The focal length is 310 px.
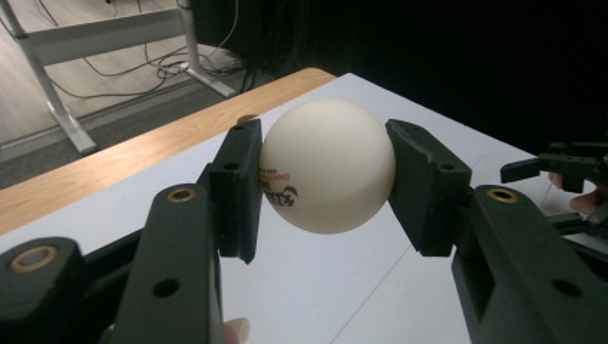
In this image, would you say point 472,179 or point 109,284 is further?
point 472,179

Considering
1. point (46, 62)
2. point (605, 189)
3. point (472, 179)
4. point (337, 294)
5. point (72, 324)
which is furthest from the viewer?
point (46, 62)

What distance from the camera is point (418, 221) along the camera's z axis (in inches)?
3.54

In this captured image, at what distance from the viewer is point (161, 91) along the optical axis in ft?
5.92

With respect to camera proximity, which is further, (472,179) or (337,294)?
(472,179)

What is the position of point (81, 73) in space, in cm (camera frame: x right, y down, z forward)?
(-134.9, -59.6, 187.4)

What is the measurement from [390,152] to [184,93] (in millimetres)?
1904

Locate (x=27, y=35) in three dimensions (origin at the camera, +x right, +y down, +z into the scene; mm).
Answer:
(-1109, -552, 1247)

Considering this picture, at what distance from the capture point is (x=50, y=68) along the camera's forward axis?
6.173ft

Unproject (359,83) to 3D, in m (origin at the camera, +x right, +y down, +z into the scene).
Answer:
(0.112, -0.173, 0.610)

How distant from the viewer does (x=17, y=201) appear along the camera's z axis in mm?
365

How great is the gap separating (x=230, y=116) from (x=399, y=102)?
0.31 metres

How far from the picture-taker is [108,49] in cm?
150.4

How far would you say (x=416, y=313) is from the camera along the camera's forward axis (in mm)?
284

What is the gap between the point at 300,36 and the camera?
1.52 meters

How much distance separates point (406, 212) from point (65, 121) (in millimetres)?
1780

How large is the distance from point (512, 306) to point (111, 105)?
76.64 inches

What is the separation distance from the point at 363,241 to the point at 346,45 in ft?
4.36

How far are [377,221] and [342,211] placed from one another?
0.28 metres

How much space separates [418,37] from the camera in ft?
3.89

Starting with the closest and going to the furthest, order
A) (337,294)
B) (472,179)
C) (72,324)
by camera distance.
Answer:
(72,324) → (337,294) → (472,179)

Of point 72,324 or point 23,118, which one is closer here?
point 72,324

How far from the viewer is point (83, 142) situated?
1.34 meters
